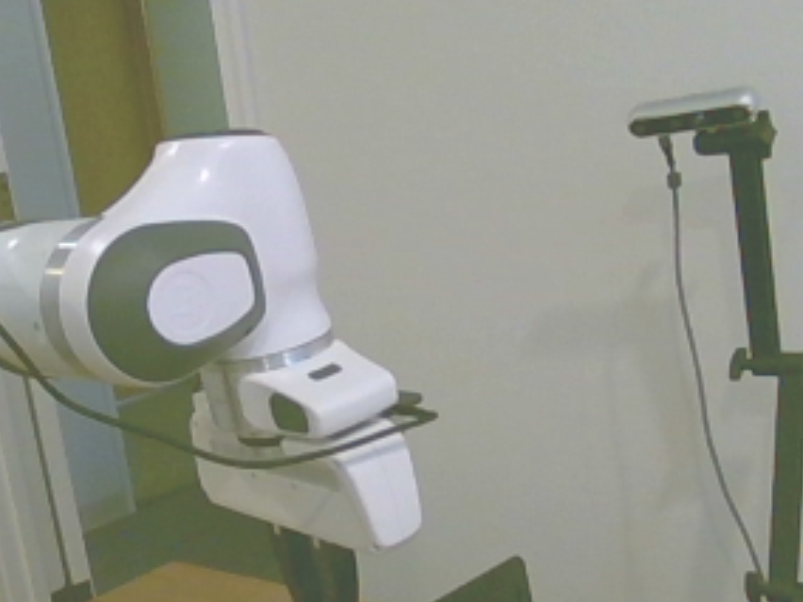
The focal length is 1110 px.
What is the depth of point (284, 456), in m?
0.703
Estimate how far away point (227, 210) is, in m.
0.624
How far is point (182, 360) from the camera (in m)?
0.596
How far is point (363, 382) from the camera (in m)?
0.653
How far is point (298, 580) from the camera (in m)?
0.757
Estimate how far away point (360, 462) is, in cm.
63.9
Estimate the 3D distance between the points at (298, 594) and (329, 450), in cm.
16.0
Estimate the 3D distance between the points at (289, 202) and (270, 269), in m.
0.042
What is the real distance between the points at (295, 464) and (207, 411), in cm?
9.3
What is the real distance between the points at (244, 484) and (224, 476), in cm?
2.4
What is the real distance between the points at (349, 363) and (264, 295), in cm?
7.4
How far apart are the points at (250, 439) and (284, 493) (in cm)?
4.3
